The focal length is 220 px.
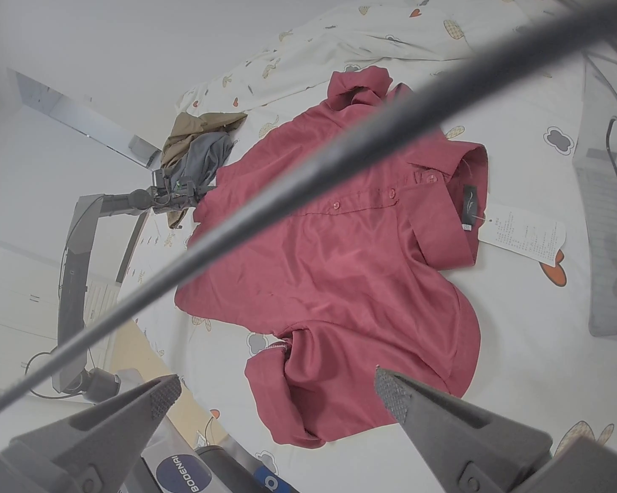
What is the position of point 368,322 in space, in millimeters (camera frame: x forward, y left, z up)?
(227, -66, -80)

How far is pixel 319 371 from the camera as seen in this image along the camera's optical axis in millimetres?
220

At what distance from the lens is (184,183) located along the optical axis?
61.5 centimetres

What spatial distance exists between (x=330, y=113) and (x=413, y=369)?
414mm

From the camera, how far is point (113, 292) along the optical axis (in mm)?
1973

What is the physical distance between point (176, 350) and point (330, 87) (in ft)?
2.22

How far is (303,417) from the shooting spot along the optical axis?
0.673ft

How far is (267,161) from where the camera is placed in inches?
19.33

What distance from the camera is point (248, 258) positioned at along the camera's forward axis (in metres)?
0.40

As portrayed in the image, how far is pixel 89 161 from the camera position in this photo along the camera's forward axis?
6.973 feet

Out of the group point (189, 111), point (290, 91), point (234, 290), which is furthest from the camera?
point (189, 111)

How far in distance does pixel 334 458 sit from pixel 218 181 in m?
0.66

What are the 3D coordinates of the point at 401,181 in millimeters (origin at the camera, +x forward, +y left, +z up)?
(267, -117, 82)

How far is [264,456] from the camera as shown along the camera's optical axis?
0.23 metres

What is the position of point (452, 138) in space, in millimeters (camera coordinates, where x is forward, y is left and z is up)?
(274, -206, 156)

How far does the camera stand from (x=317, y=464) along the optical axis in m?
0.20

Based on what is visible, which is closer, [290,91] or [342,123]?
[342,123]

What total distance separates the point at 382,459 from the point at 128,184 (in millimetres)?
3881

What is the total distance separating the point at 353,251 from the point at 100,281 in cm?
295.5

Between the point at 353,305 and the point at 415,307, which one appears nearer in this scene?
the point at 415,307

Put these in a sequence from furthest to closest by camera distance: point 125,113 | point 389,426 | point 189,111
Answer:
1. point 125,113
2. point 189,111
3. point 389,426

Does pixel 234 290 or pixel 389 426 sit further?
pixel 234 290

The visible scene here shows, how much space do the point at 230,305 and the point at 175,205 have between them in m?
0.37
